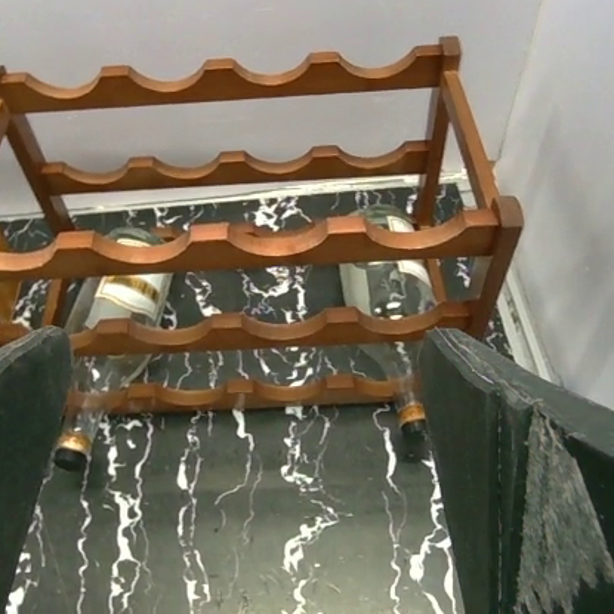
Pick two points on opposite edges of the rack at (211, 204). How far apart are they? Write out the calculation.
Actual size ≈ 25.3 cm
Endpoints: (202, 66), (221, 350)
Apparent size = √((221 − 202)² + (350 − 66)²) = 285 px
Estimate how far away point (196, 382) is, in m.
0.671
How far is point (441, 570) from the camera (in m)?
0.544
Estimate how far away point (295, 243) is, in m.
0.455
